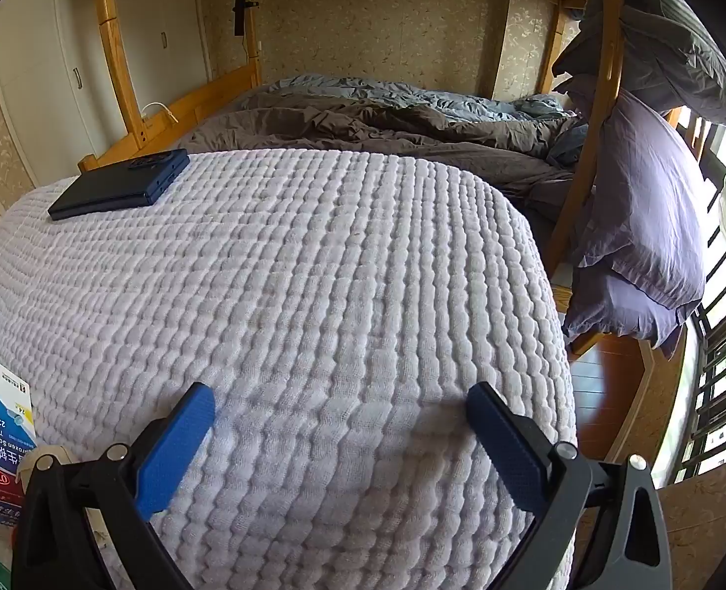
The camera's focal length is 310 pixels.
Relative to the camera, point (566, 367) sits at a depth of 12cm.
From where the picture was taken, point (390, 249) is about 16cm away.
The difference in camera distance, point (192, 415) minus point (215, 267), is -6cm.
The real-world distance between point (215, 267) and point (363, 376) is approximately 10cm.
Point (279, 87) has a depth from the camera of 136cm.
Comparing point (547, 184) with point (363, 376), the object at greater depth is point (547, 184).
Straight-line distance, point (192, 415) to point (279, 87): 179cm.
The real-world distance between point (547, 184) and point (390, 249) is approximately 89cm.
